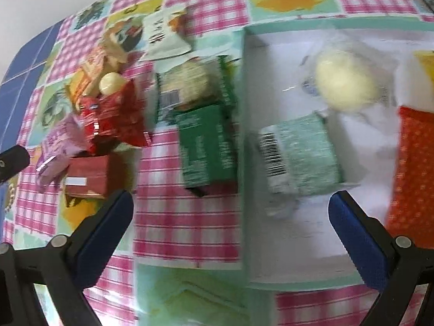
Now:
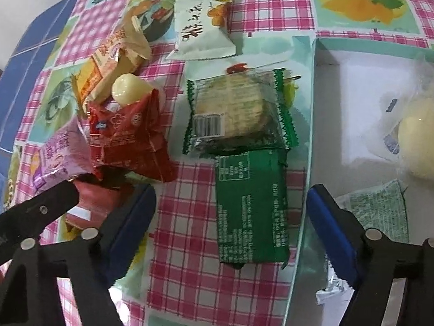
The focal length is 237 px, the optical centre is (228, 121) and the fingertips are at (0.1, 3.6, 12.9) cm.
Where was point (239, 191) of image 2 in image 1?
[194, 134]
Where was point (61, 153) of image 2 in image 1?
[61, 139]
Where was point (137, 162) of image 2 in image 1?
[121, 131]
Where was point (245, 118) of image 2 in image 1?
[196, 88]
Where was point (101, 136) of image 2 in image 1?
[93, 114]
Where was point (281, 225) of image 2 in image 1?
[227, 153]
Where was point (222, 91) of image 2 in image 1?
[179, 74]
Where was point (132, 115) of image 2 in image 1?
[116, 97]
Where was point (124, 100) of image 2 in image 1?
[109, 91]
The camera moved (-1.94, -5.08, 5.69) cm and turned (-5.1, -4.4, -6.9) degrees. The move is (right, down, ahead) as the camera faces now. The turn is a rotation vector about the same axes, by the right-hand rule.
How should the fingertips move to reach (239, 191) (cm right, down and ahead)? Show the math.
Same point in image 1: (194, 134)
Lens distortion: small
Corrected for the turn = (194, 134) rotated by (5.1, 4.4, 6.9) degrees = (212, 110)
Shift in y = 110 - 191 = -81 px
Pixels from centre = 110 - 121 = -11 px
Depth = (focal length * move down - pixels from centre * move ahead) / shift = (237 * (-5.08) - (-11) * 5.69) / (-81) = (-1203.96 - (-62.59)) / (-81) = -1141.37 / (-81) = 14.1 cm
Right of the camera = (x - centre x) * depth / focal length = (239 - 228) * 14.1 / 237 = 0.7 cm
Down from the camera = (y - centre y) * depth / focal length = (191 - 121) * 14.1 / 237 = 4.2 cm
Offset = (right, down, depth) - fingertips = (0.7, 4.2, 14.1) - (0.1, 3.6, 12.9) = (0.6, 0.6, 1.2) cm
Would closing now pinch that exact spot? maybe
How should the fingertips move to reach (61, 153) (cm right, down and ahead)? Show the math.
Same point in image 1: (61, 139)
Lens distortion: too large to triangulate
Depth ~ 17.3 cm
Right of the camera ~ -15.1 cm
Down from the camera ~ 2.9 cm
Offset = (right, down, depth) - fingertips = (-15.1, 2.9, 17.3) - (0.1, 3.6, 12.9) = (-15.2, -0.7, 4.4) cm
Would closing now pinch that exact spot? no
